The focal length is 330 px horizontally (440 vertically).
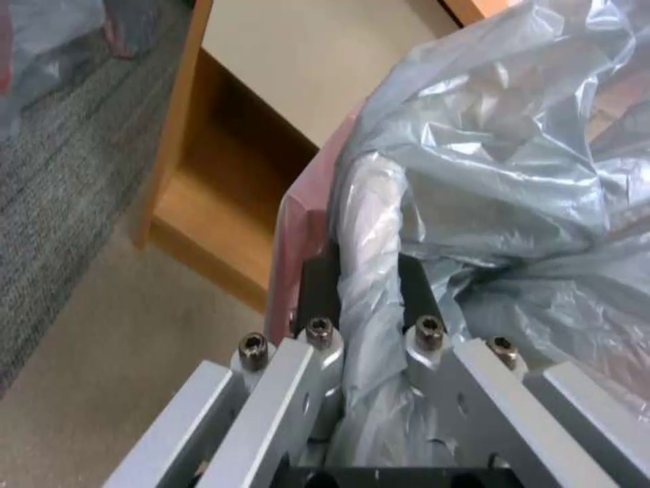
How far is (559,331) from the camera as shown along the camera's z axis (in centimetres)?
12.4

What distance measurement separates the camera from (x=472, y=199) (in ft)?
0.365

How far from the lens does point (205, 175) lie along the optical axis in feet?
1.687

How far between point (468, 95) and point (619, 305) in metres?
0.081

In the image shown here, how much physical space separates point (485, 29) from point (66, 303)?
19.11 inches

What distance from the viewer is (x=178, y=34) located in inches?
28.62

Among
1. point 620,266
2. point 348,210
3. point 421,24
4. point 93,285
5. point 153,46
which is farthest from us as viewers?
point 153,46

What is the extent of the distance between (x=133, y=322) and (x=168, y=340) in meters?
0.047

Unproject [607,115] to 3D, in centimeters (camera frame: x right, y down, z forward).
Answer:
(9.5, -3.2, 11.1)

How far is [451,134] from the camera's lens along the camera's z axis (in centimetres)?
10.5

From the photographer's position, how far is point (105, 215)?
0.476 meters

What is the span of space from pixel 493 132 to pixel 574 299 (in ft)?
0.199

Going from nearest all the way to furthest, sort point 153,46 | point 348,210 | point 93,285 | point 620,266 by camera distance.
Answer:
point 348,210, point 620,266, point 93,285, point 153,46

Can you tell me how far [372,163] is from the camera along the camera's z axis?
0.325 ft

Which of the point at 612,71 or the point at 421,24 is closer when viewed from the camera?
the point at 612,71

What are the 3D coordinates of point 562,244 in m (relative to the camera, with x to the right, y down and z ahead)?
(0.085, 0.001, 0.117)

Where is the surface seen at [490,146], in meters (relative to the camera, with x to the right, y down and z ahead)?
(0.054, -0.023, 0.107)

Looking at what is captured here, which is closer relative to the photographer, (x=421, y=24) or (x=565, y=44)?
(x=565, y=44)

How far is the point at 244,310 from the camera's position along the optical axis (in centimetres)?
53.4

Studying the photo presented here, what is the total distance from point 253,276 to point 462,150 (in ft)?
1.371

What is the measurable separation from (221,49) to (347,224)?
262mm

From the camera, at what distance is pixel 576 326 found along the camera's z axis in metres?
0.123

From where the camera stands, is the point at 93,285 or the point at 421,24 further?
the point at 93,285
